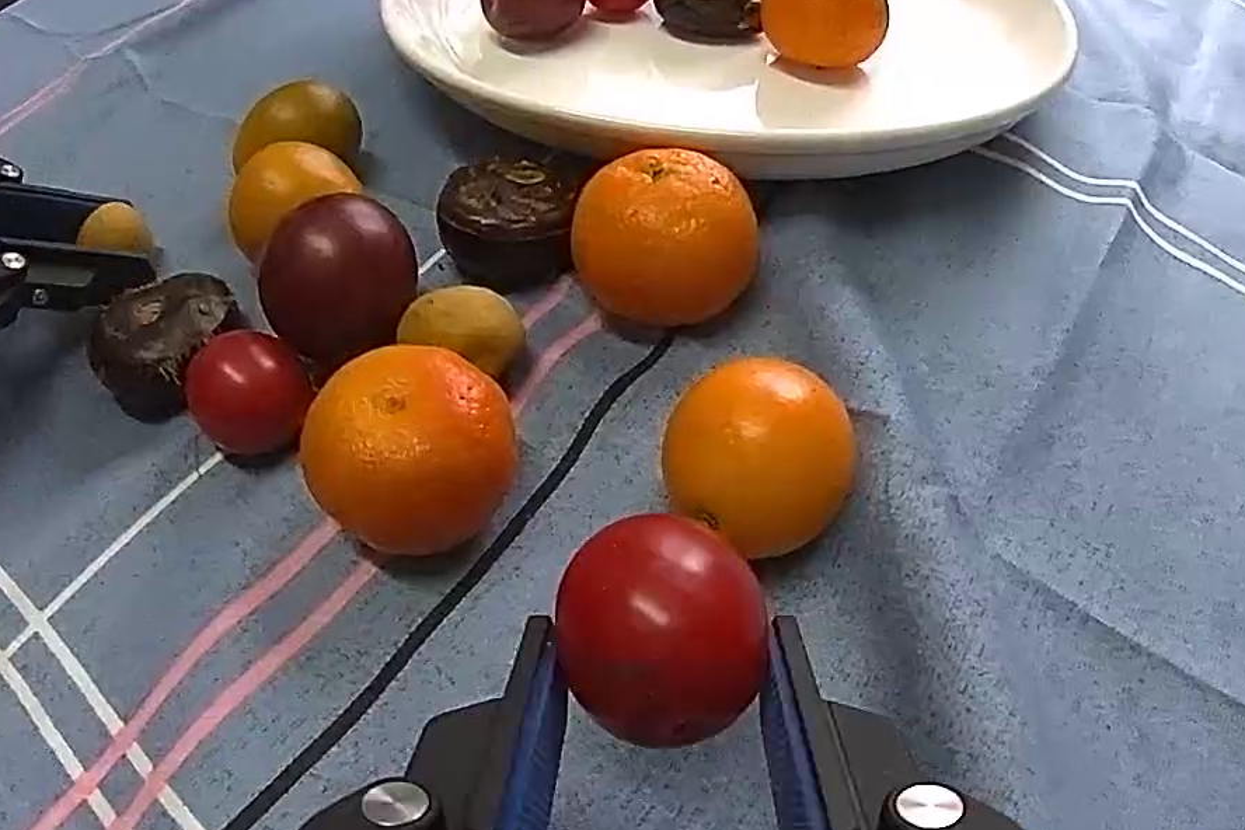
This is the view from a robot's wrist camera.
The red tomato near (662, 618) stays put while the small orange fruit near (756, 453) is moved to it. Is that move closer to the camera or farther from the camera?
closer
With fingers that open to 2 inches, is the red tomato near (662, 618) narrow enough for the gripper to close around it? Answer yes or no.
yes
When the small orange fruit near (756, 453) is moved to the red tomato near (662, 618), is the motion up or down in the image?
down
